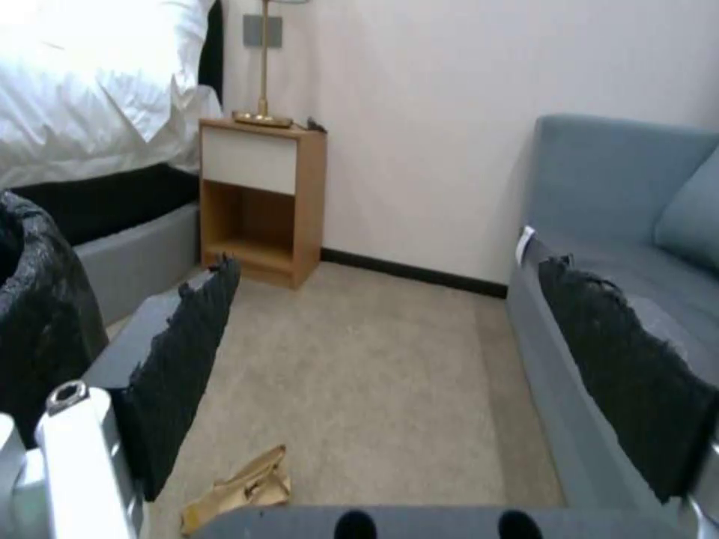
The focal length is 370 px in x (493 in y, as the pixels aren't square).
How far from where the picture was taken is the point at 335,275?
1.57 m

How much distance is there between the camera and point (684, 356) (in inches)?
3.03

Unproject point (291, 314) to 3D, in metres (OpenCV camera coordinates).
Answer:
(-0.234, 0.109, 1.241)

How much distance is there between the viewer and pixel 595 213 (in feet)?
4.11

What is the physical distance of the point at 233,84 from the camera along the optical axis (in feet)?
5.35

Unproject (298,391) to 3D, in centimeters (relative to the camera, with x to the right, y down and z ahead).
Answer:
(-15.6, 22.4, 91.7)

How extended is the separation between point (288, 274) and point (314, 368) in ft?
1.50

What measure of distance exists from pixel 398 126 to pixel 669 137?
0.92 m

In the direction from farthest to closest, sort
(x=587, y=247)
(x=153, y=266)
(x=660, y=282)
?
1. (x=153, y=266)
2. (x=587, y=247)
3. (x=660, y=282)

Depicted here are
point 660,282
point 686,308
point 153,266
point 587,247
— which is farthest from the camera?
point 153,266

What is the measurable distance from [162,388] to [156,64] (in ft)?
4.08

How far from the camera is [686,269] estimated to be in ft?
3.06

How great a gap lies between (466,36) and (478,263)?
26.83 inches

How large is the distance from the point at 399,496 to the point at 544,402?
1.307 ft

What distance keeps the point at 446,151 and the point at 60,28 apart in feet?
4.25

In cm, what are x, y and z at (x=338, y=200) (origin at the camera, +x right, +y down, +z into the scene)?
(-9.7, -24.2, 163.4)

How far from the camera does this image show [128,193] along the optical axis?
3.631 ft

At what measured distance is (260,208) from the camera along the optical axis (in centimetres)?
166.3

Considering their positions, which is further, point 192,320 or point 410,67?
point 410,67

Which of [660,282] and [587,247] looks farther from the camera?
[587,247]

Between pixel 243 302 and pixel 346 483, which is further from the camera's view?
pixel 243 302

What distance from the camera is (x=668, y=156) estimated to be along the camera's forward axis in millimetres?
1177

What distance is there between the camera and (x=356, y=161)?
1.59m
